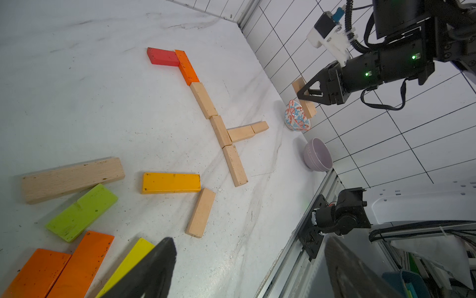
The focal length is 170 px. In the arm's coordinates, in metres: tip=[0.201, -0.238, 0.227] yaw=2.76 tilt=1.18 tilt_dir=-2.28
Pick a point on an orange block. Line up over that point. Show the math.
Orange block: at (73, 282)
Spot straight below the gripper: (153, 261)
Offset right in the image ≈ -0.075 m
Offset up in the image ≈ -0.019 m
Image right, in the arm's axes = (cos(yaw), sin(yaw)) = (cos(2.76), sin(2.76)) = (-0.928, 0.372)
Image up, in the arm's axes = (-sin(yaw), cos(yaw)) = (-0.372, -0.928)
Move = offset right × image right + offset up × image up = -0.075 × (-0.928, 0.372) + (-0.019) × (-0.372, -0.928) = (0.077, -0.010) m
New position = tip + move = (0.201, -0.238) + (0.077, -0.010) = (0.278, -0.248) m
Length of the move = √(0.077² + (-0.010)²) = 0.078 m
Already lined up (within 0.02 m)? 0.078 ≥ 0.02, so no
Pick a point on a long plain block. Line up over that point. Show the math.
Long plain block: at (50, 184)
Spot straight below the gripper: (153, 261)
Offset right in the image ≈ -0.134 m
Offset up in the image ≈ 0.067 m
Image right, in the arm's axes = (cos(yaw), sin(yaw)) = (cos(2.76), sin(2.76)) = (-0.928, 0.372)
Image up, in the arm's axes = (-sin(yaw), cos(yaw)) = (-0.372, -0.928)
Move = offset right × image right + offset up × image up = -0.134 × (-0.928, 0.372) + 0.067 × (-0.372, -0.928) = (0.099, -0.112) m
New position = tip + move = (0.201, -0.238) + (0.099, -0.112) = (0.300, -0.350) m
Length of the move = √(0.099² + (-0.112)²) = 0.149 m
Already lined up (within 0.02 m)? 0.149 ≥ 0.02, so no
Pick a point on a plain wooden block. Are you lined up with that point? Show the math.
Plain wooden block: at (197, 224)
Spot straight below the gripper: (153, 261)
Offset right in the image ≈ 0.050 m
Offset up in the image ≈ 0.049 m
Image right, in the arm's axes = (cos(yaw), sin(yaw)) = (cos(2.76), sin(2.76)) = (-0.928, 0.372)
Image up, in the arm's axes = (-sin(yaw), cos(yaw)) = (-0.372, -0.928)
Move = offset right × image right + offset up × image up = 0.050 × (-0.928, 0.372) + 0.049 × (-0.372, -0.928) = (-0.065, -0.027) m
New position = tip + move = (0.201, -0.238) + (-0.065, -0.027) = (0.136, -0.265) m
Length of the move = √((-0.065)² + (-0.027)²) = 0.070 m
Lined up (within 0.02 m)? 0.070 ≥ 0.02, so no
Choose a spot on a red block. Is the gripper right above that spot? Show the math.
Red block: at (161, 57)
Spot straight below the gripper: (153, 261)
Offset right in the image ≈ -0.092 m, after correcting for the viewing angle (in raw pixels, the point is right of the landing spot)
Offset up in the image ≈ 0.353 m
Image right, in the arm's axes = (cos(yaw), sin(yaw)) = (cos(2.76), sin(2.76)) = (-0.928, 0.372)
Image up, in the arm's axes = (-sin(yaw), cos(yaw)) = (-0.372, -0.928)
Move = offset right × image right + offset up × image up = -0.092 × (-0.928, 0.372) + 0.353 × (-0.372, -0.928) = (-0.046, -0.362) m
New position = tip + move = (0.201, -0.238) + (-0.046, -0.362) = (0.155, -0.600) m
Length of the move = √((-0.046)² + (-0.362)²) = 0.365 m
Lined up (within 0.02 m)? 0.365 ≥ 0.02, so no
